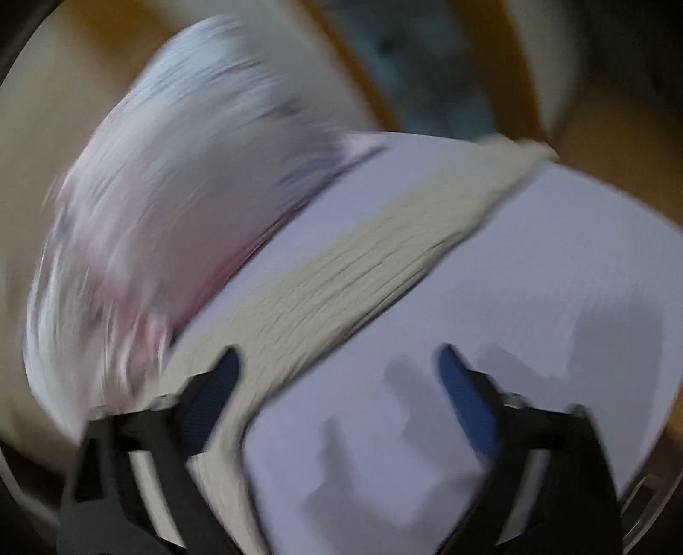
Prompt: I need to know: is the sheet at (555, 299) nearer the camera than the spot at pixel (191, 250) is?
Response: yes

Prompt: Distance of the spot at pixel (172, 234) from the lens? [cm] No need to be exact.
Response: 30cm

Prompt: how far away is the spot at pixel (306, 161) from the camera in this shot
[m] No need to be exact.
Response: 0.33m

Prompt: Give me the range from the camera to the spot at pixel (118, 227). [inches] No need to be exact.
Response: 11in

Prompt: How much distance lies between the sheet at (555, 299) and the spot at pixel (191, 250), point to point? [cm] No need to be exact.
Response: 40cm

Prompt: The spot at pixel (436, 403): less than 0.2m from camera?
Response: yes

